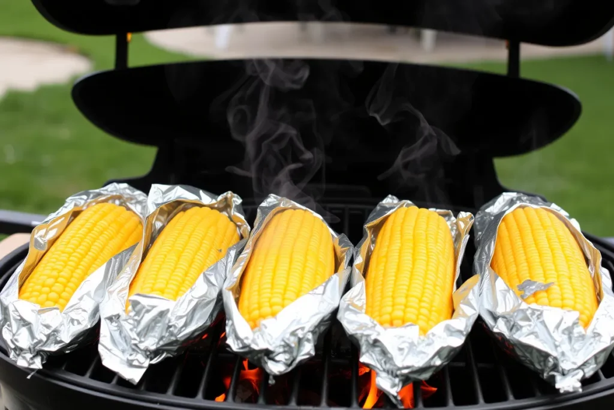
Prompt: What's the distance to the yellow corn cob at pixel (x=412, y=271) from the camera position? No need to be exact.
Response: Depth: 68 cm.

Prompt: In terms of distance from the camera, by what margin does pixel (x=228, y=92) exceed the crumpled aluminum foil at pixel (x=160, y=313)? No need to be exact.
Response: Estimated 22 cm.

Prompt: please estimate depth for the black grill lid at pixel (x=334, y=122)
No need to be exact.
Response: I'd say 86 cm.

Prompt: Of pixel (x=524, y=266) and pixel (x=300, y=189), which one is farther from the camera?
Response: Pixel (x=300, y=189) is more distant.

Prompt: What is the direct line distance between the yellow corn cob at pixel (x=412, y=271) and the black grill lid at pixel (x=334, y=122)? No need to be exact.
Response: They're about 23 cm apart.

